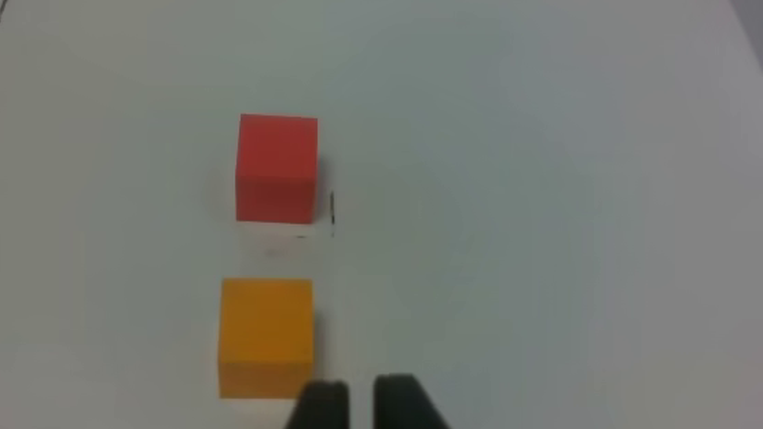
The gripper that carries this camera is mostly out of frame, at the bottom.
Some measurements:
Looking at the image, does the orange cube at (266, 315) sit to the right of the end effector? no
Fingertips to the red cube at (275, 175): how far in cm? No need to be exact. About 29cm.
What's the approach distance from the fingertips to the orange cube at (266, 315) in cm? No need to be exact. It's 22cm.
